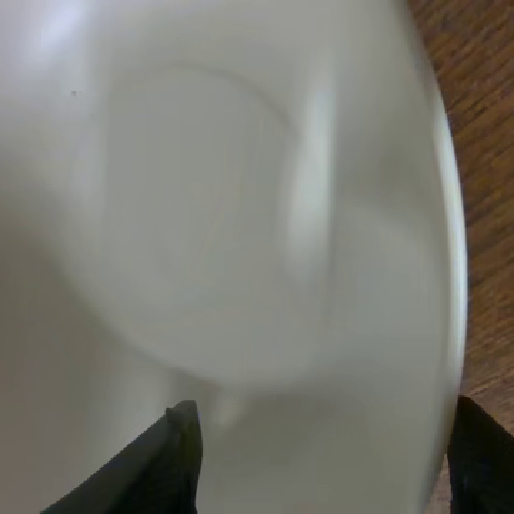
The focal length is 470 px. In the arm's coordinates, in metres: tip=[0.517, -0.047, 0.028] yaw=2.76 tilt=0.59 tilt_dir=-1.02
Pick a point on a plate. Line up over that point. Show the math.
Plate: at (162, 206)
Going straight down, the gripper lands at: (374, 373)
Offset right in the picture ≈ -0.073 m
Offset up in the picture ≈ 0.046 m
Picture right, in the arm's axes = (cos(yaw), sin(yaw)) = (cos(2.76), sin(2.76)) = (-0.928, 0.372)
Picture up, in the arm's axes = (-sin(yaw), cos(yaw)) = (-0.372, -0.928)
Move = offset right · picture right + offset up · picture up = -0.073 · (-0.928, 0.372) + 0.046 · (-0.372, -0.928) = (0.051, -0.070) m
New position = tip + move = (0.517, -0.047) + (0.051, -0.070) = (0.568, -0.117) m
Length of the move = √(0.051² + (-0.070)²) = 0.087 m
Lined up already (within 0.02 m)? 0.087 ≥ 0.02, so no
